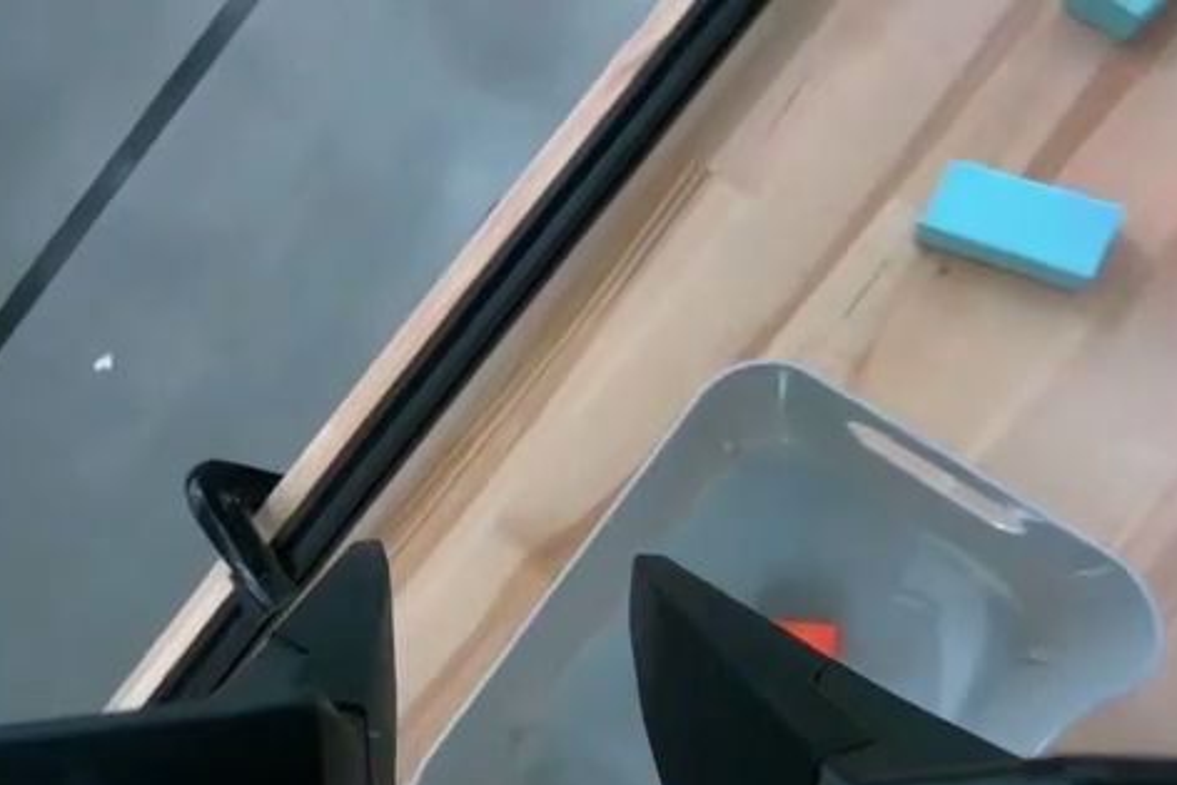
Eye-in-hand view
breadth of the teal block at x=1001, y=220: 1.3 in.
